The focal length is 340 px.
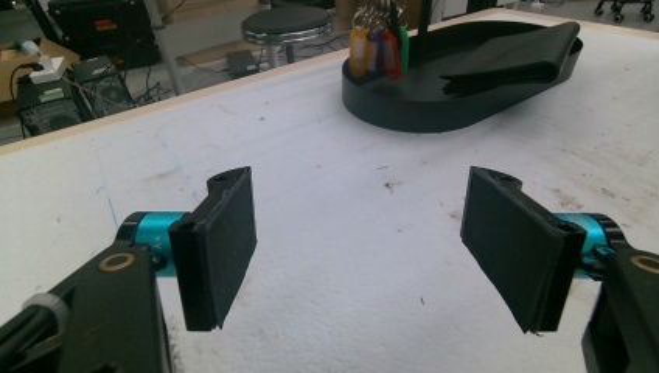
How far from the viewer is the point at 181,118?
0.340m

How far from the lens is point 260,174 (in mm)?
259

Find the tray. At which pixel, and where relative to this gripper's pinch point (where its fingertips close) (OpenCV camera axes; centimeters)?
[404,117], offset (5.4, -6.4, 17.3)

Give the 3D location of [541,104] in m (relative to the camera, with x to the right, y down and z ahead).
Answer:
(0.205, -0.077, 0.320)

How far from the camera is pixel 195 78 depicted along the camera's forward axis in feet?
6.870

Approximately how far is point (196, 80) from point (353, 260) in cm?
217.4

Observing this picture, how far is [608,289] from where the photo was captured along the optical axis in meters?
0.066

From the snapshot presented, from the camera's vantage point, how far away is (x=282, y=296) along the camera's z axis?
0.176 meters

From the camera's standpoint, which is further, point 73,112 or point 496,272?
point 73,112

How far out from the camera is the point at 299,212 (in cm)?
22.5

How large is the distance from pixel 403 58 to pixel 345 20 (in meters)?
2.586

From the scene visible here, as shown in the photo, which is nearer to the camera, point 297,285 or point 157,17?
point 297,285

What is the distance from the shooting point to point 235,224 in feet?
0.296

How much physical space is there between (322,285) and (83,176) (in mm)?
225

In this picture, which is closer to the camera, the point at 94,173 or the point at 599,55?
the point at 94,173

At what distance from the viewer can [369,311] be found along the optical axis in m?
0.166

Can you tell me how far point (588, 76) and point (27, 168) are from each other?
0.558 m

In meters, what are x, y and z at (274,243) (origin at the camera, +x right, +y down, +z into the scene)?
(-0.033, 0.035, 0.204)
